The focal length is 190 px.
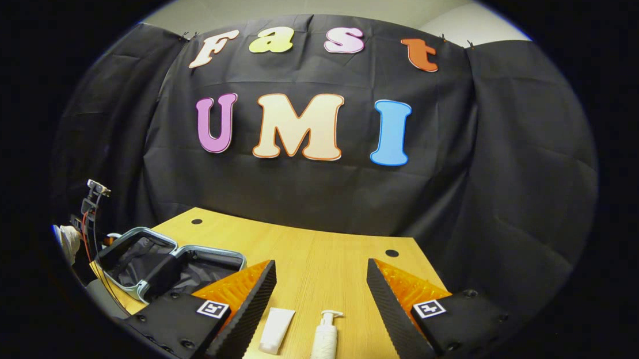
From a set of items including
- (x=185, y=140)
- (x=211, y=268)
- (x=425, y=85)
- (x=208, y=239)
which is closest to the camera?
(x=211, y=268)

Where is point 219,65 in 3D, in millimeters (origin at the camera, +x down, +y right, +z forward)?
(-742, -573, 732)

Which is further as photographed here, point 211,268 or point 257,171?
point 257,171

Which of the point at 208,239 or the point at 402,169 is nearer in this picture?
the point at 208,239

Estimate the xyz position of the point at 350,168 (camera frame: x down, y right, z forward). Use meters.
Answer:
(-0.056, 0.136, 0.792)

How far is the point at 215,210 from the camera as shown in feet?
2.88

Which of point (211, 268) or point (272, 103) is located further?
point (272, 103)

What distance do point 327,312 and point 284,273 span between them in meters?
0.22

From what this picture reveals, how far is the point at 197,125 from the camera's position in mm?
788

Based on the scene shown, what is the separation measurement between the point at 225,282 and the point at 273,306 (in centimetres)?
40.2

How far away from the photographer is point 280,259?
58.5cm

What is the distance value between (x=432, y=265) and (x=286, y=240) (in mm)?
867

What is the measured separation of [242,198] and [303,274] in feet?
1.74

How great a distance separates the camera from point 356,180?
0.80m

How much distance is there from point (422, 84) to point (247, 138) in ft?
2.98

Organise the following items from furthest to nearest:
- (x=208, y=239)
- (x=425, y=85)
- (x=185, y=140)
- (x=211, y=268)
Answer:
1. (x=185, y=140)
2. (x=425, y=85)
3. (x=208, y=239)
4. (x=211, y=268)

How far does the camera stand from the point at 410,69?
697 mm

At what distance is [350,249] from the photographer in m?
0.68

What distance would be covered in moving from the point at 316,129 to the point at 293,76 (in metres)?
0.34

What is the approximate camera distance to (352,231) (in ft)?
2.77

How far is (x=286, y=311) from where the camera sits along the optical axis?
13.76 inches

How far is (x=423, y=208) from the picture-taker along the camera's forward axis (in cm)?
80.3

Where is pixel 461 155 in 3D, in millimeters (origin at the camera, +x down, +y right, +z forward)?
(-149, 715, 724)
